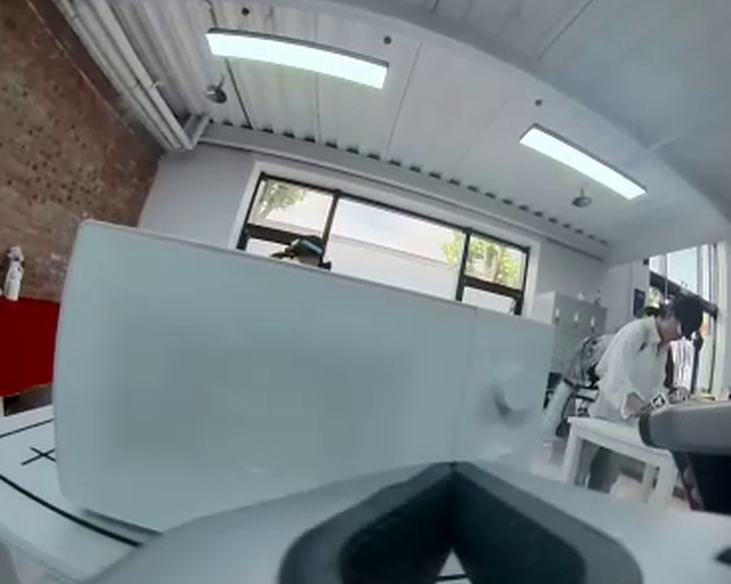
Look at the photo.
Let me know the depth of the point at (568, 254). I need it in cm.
347.7 centimetres
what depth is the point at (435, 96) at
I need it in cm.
212.5 centimetres
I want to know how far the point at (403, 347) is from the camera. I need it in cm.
24.7 centimetres
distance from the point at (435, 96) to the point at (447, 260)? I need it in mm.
1881 millimetres
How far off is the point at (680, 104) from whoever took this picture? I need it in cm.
116.6 centimetres
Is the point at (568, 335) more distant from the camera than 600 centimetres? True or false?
False
